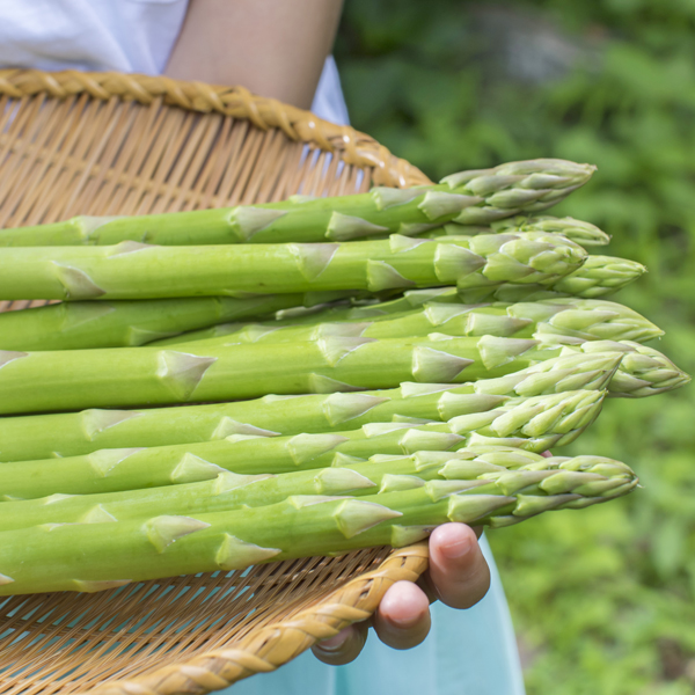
What's the spatial distance between the asparagus spear located at [466, 322] and pixel [212, 453]?
=> 7.3 cm
the camera and the asparagus spear located at [466, 322] more than 40 cm apart? Reply YES or NO.
=> NO
What's the camera depth reading for pixel [244, 519]?
=> 21.9 cm
Does the gap between the lens and pixel [258, 585] exceed 20 cm? Reply YES or NO.
=> YES
Find the real distance, not the image one, between pixel [258, 585] and pixel [244, 519].
=> 3.0 cm
What's the range from the camera to pixel [335, 185]?
=> 31.0 cm
So how far away from us is pixel [212, 453] in this picture?
=> 23.0 cm
